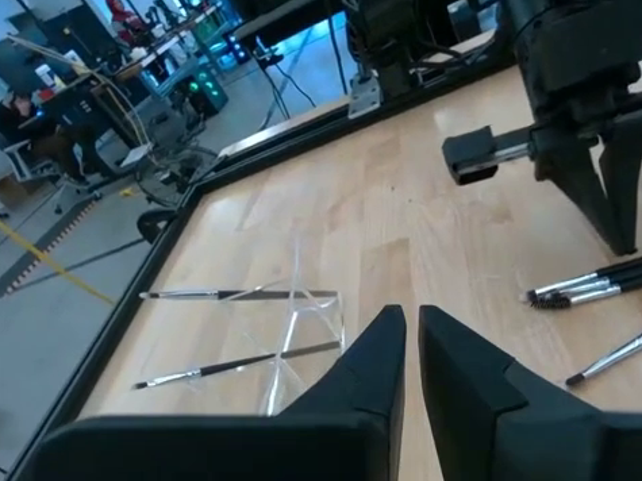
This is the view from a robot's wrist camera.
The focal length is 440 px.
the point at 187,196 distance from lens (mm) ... 739
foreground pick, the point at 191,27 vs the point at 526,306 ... point at 526,306
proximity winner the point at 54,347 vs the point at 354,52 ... point at 354,52
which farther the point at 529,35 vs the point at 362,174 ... point at 362,174
